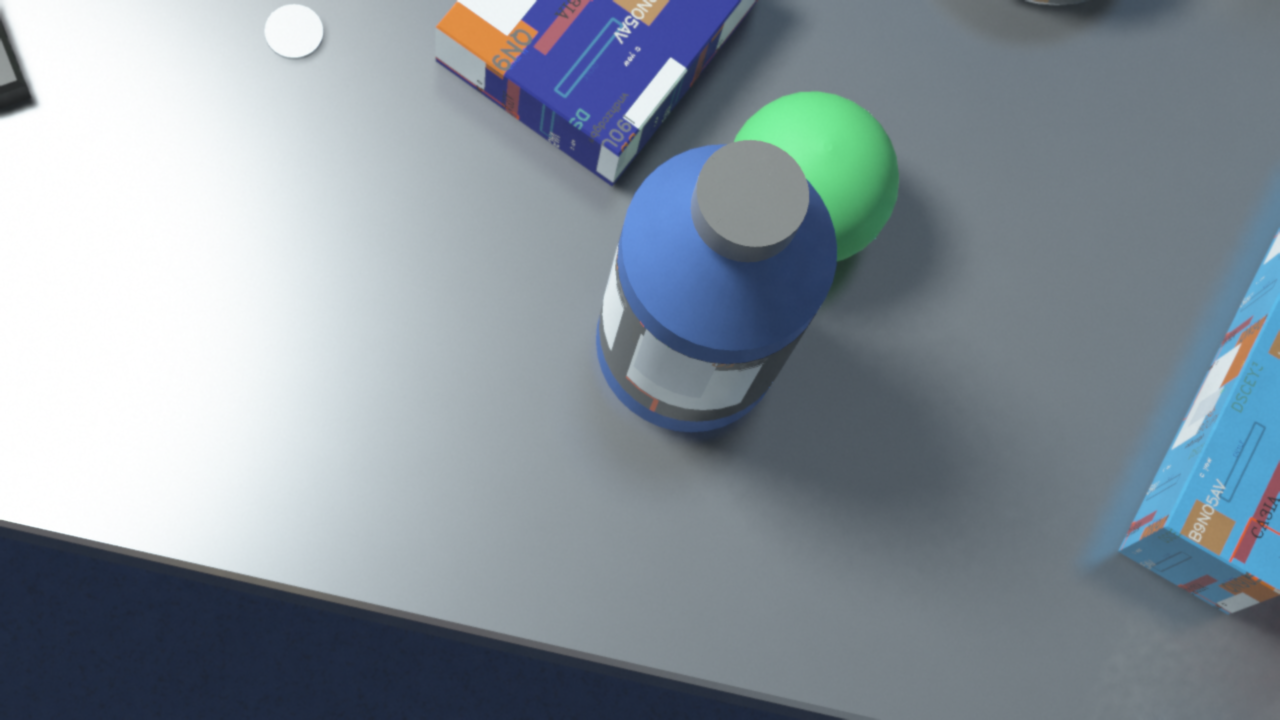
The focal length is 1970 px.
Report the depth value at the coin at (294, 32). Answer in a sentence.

The coin at (294, 32) sits about 0.671 meters away.

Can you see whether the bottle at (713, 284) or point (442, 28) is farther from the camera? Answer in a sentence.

I think point (442, 28).

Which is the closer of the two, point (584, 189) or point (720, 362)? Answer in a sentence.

Point (720, 362) is the nearer one.

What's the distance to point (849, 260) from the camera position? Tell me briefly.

Roughly 0.671 meters from the viewpoint.

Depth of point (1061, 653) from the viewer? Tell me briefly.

Close to 0.641 meters.

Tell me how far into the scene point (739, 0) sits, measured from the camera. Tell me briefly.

Estimated at 0.661 meters.

